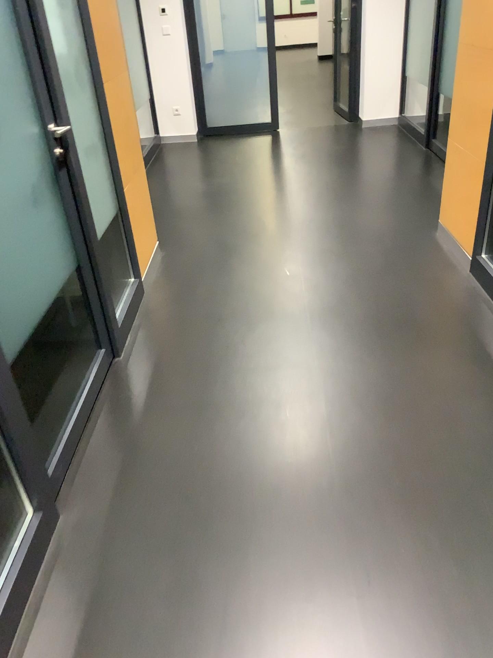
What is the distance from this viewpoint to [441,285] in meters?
2.86

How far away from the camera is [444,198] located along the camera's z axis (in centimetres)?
323

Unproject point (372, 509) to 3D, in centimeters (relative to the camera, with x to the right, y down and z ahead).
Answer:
(39, 57, 166)

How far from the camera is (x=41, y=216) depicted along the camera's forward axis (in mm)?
1848

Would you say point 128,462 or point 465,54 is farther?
point 465,54

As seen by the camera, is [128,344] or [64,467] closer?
[64,467]

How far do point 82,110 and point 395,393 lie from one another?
1.74 meters

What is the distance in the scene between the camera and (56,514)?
168 centimetres

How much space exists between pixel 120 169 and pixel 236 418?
157cm

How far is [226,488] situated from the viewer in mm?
1776

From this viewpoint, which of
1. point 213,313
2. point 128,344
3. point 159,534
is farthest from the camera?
point 213,313

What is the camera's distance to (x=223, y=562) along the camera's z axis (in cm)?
154

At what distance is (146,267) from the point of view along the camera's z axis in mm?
3234

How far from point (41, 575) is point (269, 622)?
663 mm

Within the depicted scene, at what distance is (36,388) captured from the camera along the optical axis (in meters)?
2.32

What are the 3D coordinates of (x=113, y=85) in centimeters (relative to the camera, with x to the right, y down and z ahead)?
(-66, -118, 271)

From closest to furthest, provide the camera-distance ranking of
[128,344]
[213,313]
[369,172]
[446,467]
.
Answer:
1. [446,467]
2. [128,344]
3. [213,313]
4. [369,172]

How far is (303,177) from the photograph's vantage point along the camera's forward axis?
4.62m

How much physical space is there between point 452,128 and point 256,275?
1.34 metres

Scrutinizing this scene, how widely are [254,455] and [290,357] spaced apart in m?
0.60

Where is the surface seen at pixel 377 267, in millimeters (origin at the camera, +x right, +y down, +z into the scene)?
(752, -310, 3100)

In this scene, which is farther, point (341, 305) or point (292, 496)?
point (341, 305)

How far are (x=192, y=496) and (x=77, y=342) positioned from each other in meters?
1.21
